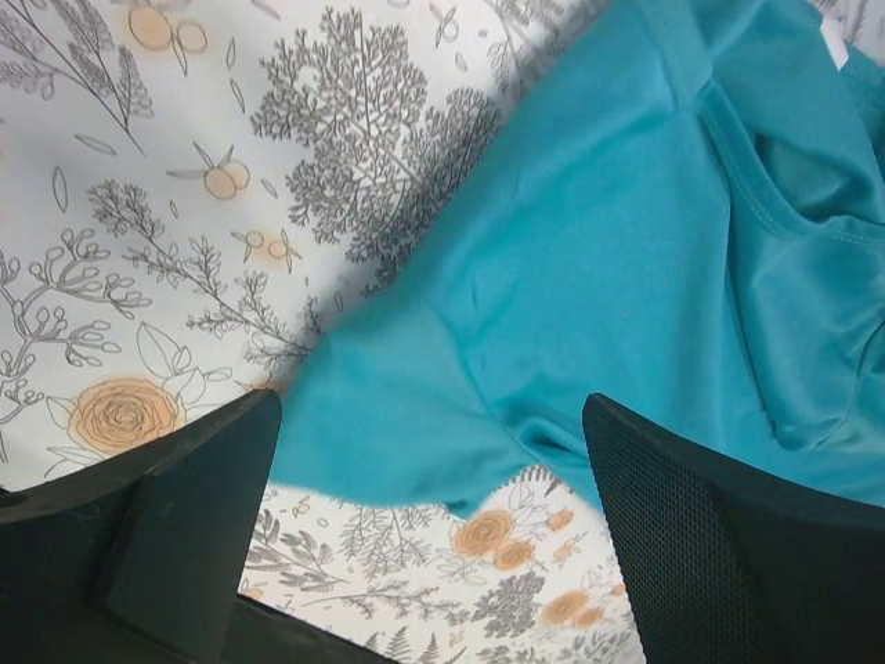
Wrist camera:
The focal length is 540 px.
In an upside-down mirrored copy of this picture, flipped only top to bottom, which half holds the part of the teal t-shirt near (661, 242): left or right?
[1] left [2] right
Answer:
2
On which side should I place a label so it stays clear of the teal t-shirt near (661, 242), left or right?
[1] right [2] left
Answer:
2
